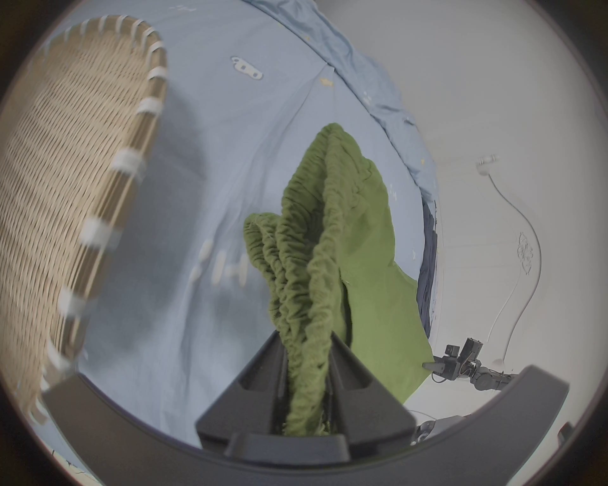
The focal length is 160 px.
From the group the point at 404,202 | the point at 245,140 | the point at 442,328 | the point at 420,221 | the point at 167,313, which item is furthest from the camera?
the point at 442,328

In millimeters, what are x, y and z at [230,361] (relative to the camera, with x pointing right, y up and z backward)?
(-65, -105, -119)

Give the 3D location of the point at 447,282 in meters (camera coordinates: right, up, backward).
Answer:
(0.824, -0.222, -0.738)

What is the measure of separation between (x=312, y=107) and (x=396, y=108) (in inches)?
17.28

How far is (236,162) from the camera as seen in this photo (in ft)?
0.452

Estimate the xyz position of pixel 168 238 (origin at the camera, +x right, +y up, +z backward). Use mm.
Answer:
(-99, 4, -100)

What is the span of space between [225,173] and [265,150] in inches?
2.14

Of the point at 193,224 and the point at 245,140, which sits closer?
the point at 193,224

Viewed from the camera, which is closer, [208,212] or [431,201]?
[208,212]

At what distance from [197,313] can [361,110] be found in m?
0.520

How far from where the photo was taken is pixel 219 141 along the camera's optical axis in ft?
0.416

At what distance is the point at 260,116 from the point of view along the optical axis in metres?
0.155

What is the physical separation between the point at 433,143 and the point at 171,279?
192.3cm

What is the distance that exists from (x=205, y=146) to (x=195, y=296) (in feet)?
0.417

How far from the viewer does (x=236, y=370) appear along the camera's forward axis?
120 millimetres

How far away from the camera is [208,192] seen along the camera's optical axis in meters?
0.121

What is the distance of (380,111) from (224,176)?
51.3 centimetres

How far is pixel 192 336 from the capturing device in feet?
0.337

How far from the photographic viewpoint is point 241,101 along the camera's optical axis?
0.141m

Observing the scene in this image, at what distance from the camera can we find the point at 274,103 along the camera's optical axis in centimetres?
16.9

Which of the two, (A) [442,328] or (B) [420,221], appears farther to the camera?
(A) [442,328]

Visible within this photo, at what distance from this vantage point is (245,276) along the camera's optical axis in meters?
0.138

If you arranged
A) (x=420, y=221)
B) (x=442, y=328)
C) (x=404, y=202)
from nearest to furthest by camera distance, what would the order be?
(x=404, y=202) → (x=420, y=221) → (x=442, y=328)
